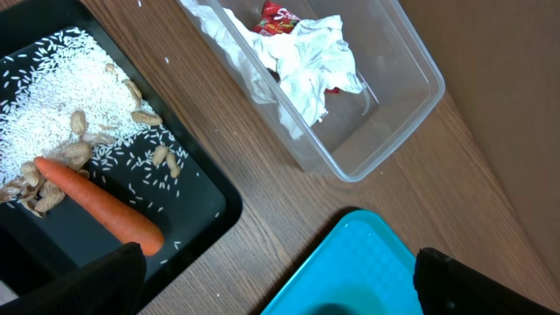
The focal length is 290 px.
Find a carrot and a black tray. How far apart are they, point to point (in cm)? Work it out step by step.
Carrot: at (123, 221), depth ≈ 26.3 cm
Black tray: at (53, 244), depth ≈ 26.4 cm
Difference across the image ≈ 7.1 cm
Depth difference = 26.4 − 26.3 = 0.1 cm
Straight-line distance = √(difference across the image² + depth difference²) = √(7.1² + 0.1²) = 7.1 cm
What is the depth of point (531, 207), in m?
0.48
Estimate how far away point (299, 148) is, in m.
0.33
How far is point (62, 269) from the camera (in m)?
0.26
